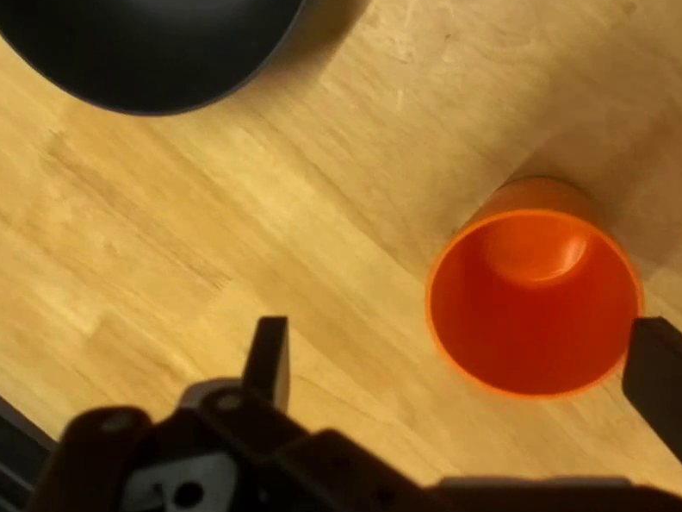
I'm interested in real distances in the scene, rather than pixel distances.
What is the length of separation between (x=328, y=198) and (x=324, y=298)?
0.060 metres

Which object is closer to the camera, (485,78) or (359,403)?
(485,78)

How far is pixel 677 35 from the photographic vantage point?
264 millimetres

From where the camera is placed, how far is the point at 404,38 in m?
0.298

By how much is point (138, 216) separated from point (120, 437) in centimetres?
29.6

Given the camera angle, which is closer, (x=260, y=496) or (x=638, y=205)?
(x=260, y=496)

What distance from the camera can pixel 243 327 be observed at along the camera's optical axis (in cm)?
38.7

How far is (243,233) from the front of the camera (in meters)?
0.363

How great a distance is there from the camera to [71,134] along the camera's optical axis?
37.3 cm

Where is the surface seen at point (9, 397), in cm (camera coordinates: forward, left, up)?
(47.3, 24.9, -10.7)

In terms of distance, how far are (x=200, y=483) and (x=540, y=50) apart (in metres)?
0.243

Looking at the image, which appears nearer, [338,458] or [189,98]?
[338,458]

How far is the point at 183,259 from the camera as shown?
38.1 centimetres

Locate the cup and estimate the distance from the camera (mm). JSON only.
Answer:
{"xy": [535, 305], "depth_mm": 306}

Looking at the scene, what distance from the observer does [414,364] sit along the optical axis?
0.361 m

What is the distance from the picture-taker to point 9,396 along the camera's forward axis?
1.551 ft

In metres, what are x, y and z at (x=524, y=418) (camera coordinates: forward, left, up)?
(0.352, -0.103, -0.091)

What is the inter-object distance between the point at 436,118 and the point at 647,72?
0.305ft
